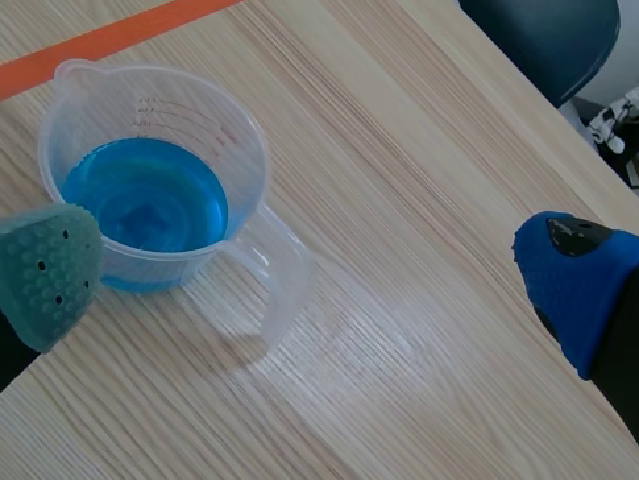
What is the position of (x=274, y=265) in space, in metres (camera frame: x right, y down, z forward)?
(-0.020, 0.011, 0.235)

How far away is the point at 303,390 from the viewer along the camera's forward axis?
0.964 ft

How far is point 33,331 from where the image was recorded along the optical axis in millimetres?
93

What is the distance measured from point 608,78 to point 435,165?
4.690 ft

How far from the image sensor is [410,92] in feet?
1.372

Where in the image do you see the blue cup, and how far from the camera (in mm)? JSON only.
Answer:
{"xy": [152, 186], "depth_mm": 287}

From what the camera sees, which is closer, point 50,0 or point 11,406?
point 11,406

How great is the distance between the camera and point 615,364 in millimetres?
89

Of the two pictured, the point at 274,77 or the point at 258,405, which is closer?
the point at 258,405

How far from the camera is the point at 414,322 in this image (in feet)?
1.110

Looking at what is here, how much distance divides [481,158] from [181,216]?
0.256 m

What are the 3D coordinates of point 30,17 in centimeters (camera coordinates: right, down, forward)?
(-17.3, -13.4, 31.4)

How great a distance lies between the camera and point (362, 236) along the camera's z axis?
0.348 meters

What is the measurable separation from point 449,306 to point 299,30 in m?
0.238

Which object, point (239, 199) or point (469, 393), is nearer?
point (239, 199)

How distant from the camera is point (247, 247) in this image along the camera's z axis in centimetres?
23.1

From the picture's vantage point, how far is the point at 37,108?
29.5 centimetres

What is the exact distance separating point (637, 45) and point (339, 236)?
4.828 feet
